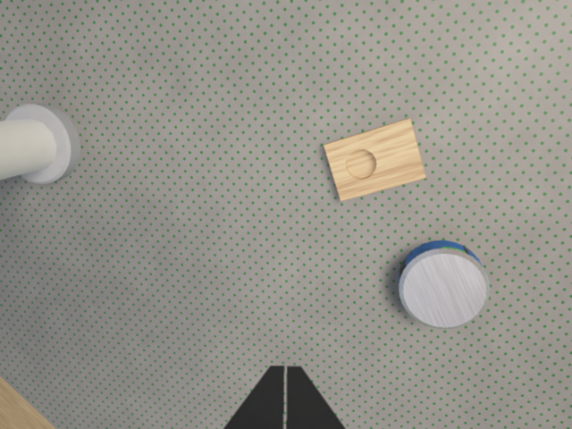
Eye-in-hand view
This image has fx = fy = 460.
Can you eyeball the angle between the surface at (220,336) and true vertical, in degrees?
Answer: about 90°
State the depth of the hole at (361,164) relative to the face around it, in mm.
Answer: about 8 millimetres
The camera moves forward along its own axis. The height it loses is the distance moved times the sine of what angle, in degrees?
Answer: about 71°
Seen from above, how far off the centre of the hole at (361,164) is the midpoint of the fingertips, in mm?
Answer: about 15 millimetres
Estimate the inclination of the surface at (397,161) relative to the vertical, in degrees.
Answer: about 90°
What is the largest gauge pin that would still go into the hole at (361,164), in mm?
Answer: about 30 millimetres
